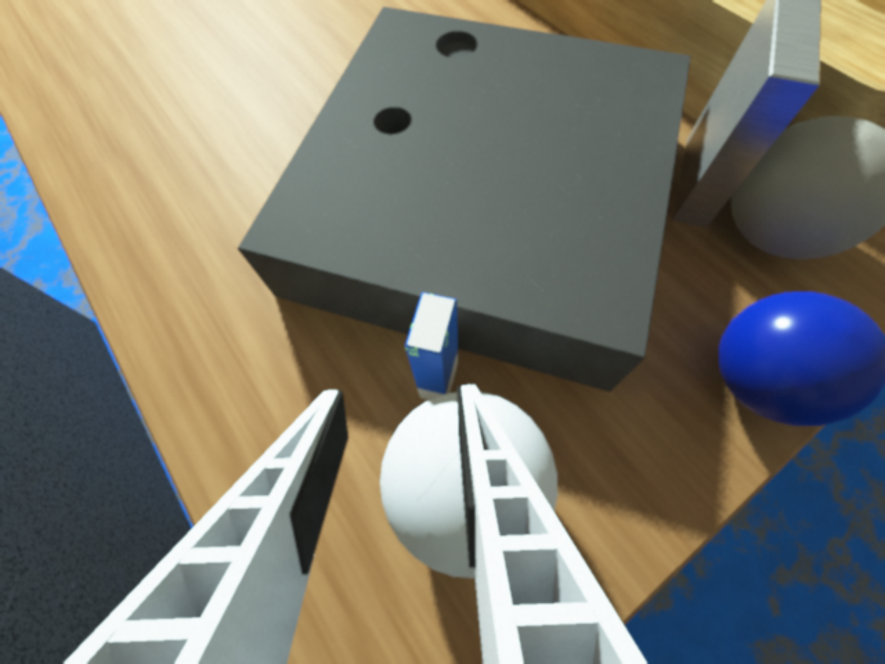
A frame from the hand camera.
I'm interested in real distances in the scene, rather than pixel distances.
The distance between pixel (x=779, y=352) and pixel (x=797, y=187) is 8.2 centimeters.
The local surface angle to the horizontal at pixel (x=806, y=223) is 75 deg.
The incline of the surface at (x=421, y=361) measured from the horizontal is 90 deg.
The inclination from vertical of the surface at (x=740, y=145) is 0 deg.
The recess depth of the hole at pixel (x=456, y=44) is 0.7 centimeters.
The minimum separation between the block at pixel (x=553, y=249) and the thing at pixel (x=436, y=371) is 0.7 centimeters.
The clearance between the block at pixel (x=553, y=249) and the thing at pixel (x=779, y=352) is 3.8 centimeters.
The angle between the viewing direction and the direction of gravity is 24 deg.
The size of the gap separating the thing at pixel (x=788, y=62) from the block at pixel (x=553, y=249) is 1.7 centimeters.
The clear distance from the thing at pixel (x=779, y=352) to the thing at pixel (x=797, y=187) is 3.0 centimeters.
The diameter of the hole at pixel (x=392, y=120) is 2.0 centimeters.
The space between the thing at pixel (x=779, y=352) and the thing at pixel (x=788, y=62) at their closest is 6.2 centimeters.
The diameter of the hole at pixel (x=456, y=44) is 2.4 centimeters.
